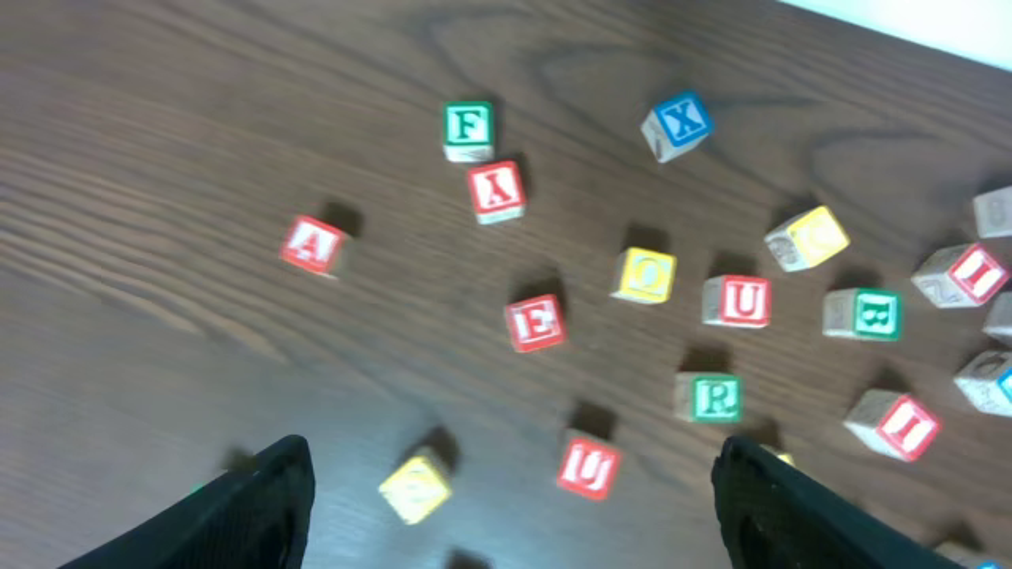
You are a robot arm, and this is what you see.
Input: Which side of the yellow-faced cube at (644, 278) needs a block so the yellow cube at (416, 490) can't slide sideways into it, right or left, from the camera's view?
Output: left
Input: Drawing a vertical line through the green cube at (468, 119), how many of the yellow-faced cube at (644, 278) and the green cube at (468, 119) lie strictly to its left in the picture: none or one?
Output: none
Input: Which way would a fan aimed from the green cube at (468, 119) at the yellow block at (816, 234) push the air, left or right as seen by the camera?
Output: right
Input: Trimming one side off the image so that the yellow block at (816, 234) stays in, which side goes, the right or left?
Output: left
